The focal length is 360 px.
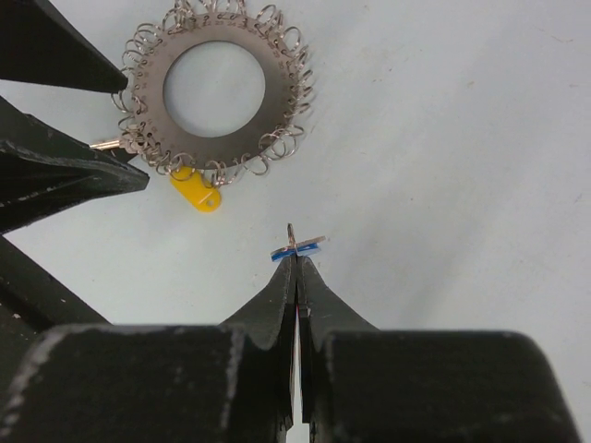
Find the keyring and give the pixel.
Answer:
[278,65]

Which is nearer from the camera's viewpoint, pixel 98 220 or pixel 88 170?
pixel 88 170

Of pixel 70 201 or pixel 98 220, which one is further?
pixel 98 220

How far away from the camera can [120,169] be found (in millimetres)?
174

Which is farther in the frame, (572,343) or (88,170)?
(572,343)

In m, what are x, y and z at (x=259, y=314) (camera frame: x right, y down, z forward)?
(-0.010, 0.022, 0.088)

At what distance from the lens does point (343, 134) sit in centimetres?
28.9

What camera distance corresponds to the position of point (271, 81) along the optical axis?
0.29 m

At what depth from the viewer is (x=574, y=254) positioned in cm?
26.4

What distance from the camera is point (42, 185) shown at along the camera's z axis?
153 mm

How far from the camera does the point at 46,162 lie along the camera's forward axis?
133 mm

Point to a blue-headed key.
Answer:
(297, 245)

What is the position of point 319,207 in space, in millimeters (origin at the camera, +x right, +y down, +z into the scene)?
(15, -13, 284)

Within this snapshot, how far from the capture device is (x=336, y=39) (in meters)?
0.30

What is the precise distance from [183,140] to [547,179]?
28.6cm

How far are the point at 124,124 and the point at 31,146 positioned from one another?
0.635 ft

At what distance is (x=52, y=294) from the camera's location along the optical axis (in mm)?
302

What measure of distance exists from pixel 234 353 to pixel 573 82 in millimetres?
349

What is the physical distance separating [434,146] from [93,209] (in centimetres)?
28.2
